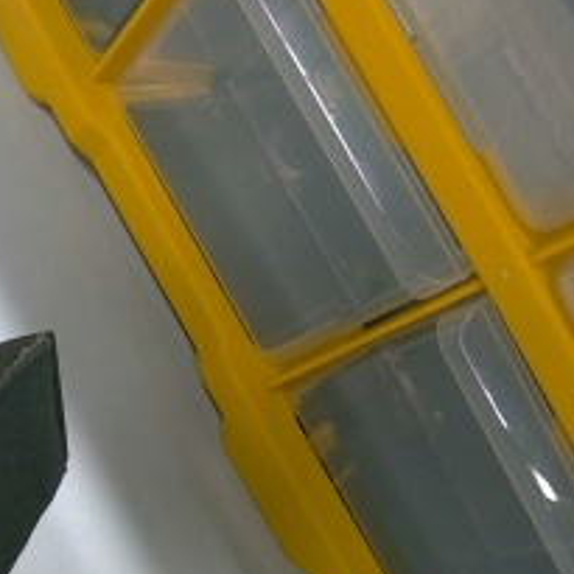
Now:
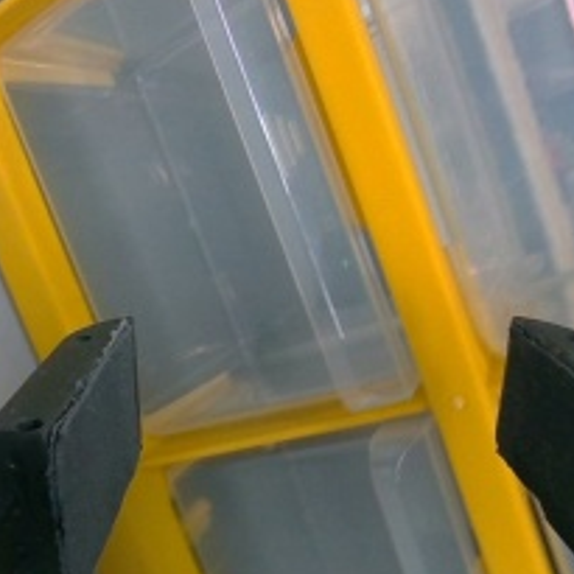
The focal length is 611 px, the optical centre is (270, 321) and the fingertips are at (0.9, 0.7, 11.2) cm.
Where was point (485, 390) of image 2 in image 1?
[526, 259]
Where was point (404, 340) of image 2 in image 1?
[451, 232]
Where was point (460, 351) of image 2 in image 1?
[499, 232]
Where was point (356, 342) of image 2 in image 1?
[412, 243]
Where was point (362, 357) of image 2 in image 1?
[419, 253]
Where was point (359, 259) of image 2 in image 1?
[403, 173]
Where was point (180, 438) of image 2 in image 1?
[296, 360]
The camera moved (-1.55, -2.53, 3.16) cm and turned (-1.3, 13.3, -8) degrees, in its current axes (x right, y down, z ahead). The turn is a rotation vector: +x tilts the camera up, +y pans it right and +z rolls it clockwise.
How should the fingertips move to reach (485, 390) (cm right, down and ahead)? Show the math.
Same point in image 1: (526, 259)
Lens distortion: small
Without the rotation = (526, 259) rotated by (1.3, -13.3, 8) degrees = (379, 274)
Parallax in y = 274 − 390 = -116 px
Pixels from centre = 274 − 321 = -47 px
Depth = (focal length × move down − pixels from centre × move ahead) / parallax = (611 × (-2.53) − (-47) × 3.16) / (-116) = (-1545.83 − (-148.52)) / (-116) = -1397.31 / (-116) = 12.0 cm
Right of the camera = (x − centre x) × depth / focal length = (485 − 270) × 12.0 / 611 = 4.2 cm
Down from the camera = (y − centre y) × depth / focal length = (390 − 321) × 12.0 / 611 = 1.4 cm
Offset = (right, down, depth) − fingertips = (4.2, 1.4, 12.0) − (0.9, 0.7, 11.2) = (3.3, 0.7, 0.8) cm
If I closed now, would that point be between the fingertips? maybe
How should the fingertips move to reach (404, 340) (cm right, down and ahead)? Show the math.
Same point in image 1: (451, 232)
Lens distortion: small
Without the rotation = (451, 232) rotated by (1.3, -13.3, 8) degrees = (316, 237)
Parallax in y = 237 − 340 = -103 px
Pixels from centre = 237 − 321 = -84 px
Depth = (focal length × move down − pixels from centre × move ahead) / parallax = (611 × (-2.53) − (-84) × 3.16) / (-103) = (-1545.83 − (-265.44)) / (-103) = -1280.39 / (-103) = 12.4 cm
Right of the camera = (x − centre x) × depth / focal length = (404 − 270) × 12.4 / 611 = 2.7 cm
Down from the camera = (y − centre y) × depth / focal length = (340 − 321) × 12.4 / 611 = 0.4 cm
Offset = (right, down, depth) − fingertips = (2.7, 0.4, 12.4) − (0.9, 0.7, 11.2) = (1.8, -0.3, 1.2) cm
If I closed now, would that point be between the fingertips? maybe
